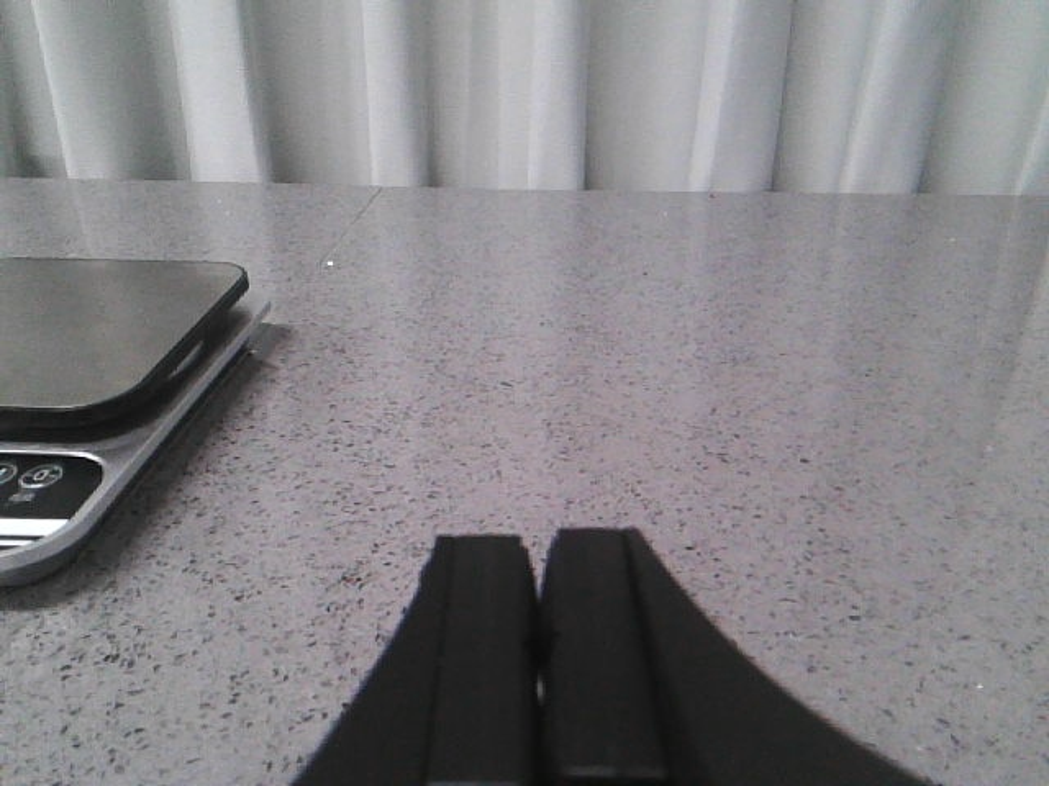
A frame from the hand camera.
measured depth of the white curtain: 658 millimeters
